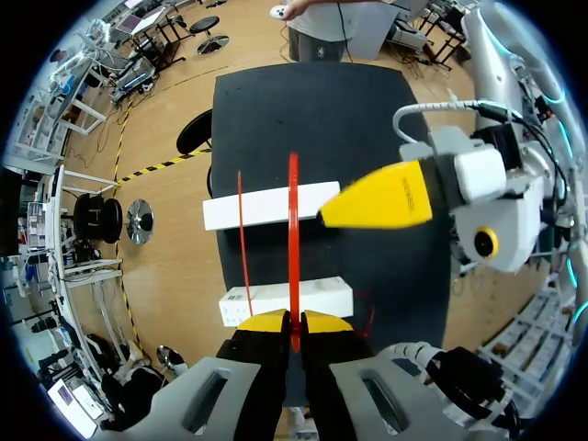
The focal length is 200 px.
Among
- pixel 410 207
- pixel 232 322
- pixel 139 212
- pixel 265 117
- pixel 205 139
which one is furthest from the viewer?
pixel 139 212

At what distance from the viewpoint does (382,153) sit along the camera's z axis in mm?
485

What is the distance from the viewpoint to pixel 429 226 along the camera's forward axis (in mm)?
484

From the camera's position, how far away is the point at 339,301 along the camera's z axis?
1.205 feet

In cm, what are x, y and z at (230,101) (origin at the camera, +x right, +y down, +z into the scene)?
(-20.8, -38.3, 47.7)

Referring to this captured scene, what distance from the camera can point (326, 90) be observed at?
484 mm

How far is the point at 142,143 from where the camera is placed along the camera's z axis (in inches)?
48.59

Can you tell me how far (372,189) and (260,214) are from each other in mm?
307

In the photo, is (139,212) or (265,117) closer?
(265,117)

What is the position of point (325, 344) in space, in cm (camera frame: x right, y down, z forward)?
(1.1, 4.5, 6.5)

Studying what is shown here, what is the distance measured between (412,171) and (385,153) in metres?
0.50

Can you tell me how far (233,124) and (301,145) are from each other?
208mm

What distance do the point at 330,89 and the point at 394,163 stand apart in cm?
29.8

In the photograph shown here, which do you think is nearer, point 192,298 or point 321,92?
point 321,92

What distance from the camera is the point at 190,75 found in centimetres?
124.7

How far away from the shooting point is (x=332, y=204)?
8.7 cm

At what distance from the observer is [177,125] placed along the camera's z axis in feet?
4.08

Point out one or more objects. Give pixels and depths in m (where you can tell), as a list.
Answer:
- boxes [270,204]: 0.368 m
- tape [294,238]
